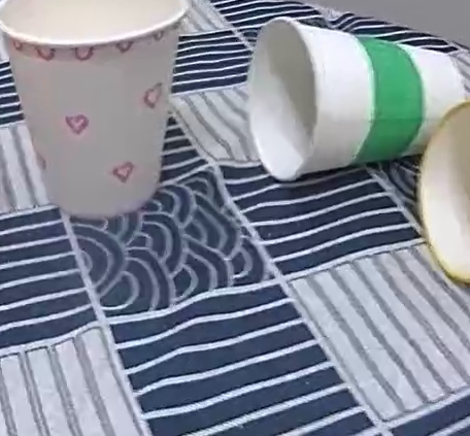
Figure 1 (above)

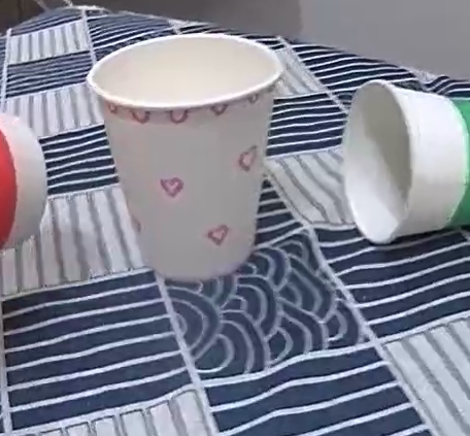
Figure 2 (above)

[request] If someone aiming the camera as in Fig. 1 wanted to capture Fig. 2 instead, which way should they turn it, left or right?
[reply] left
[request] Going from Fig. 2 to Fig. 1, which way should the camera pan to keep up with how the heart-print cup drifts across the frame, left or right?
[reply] left
